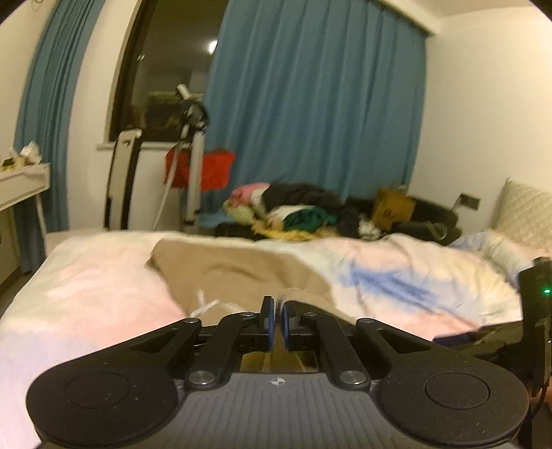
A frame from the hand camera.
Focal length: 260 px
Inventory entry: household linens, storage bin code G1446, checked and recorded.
whats closer to the camera the point at <235, 269> or pixel <95, 168>
the point at <235, 269>
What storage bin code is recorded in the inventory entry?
G1446
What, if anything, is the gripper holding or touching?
The gripper is grasping part of a tan piece of fabric.
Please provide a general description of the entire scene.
The photo shows a bedroom in which a tan garment is spread across a bed with pale bedding, with a black gripper in the foreground. A pile of multicoloured fabric items lies towards the far side of the bed. Tall blue curtains hang by a window in the background.
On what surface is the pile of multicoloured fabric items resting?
A bed with pale bedding
